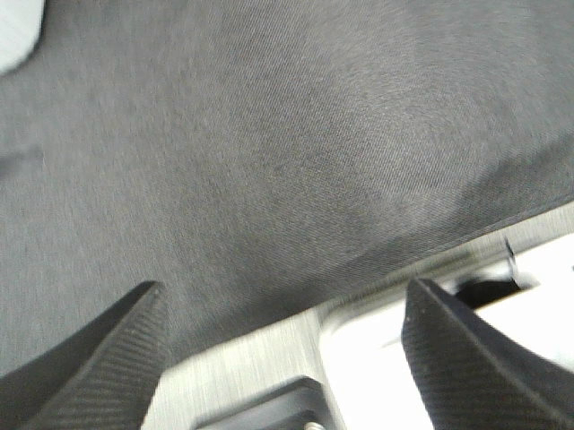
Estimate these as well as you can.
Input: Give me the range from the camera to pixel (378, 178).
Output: The depth is 30.6 centimetres.
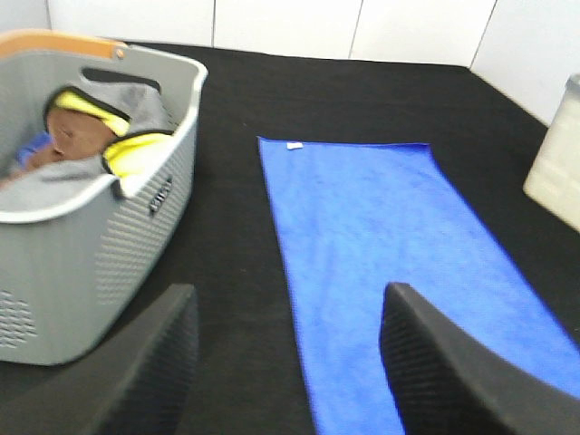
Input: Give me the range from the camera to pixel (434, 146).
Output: The depth is 84.4 centimetres.
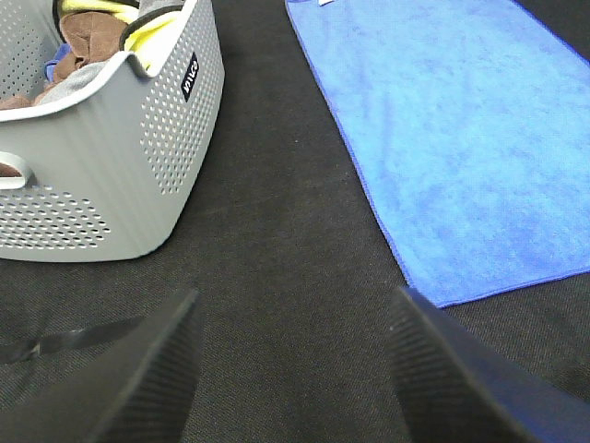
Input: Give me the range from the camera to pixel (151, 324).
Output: The depth is 9.6 centimetres.
